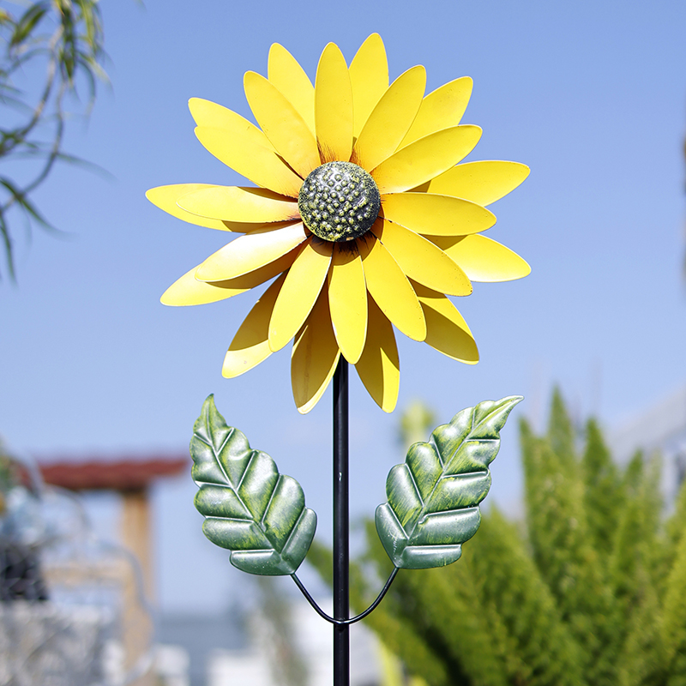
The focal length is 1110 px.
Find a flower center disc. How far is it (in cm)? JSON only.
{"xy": [339, 201], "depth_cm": 87.6}
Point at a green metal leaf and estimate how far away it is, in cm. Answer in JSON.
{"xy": [247, 500], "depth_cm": 89.2}
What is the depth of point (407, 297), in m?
0.88
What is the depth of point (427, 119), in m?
0.93
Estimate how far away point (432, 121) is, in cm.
92.7
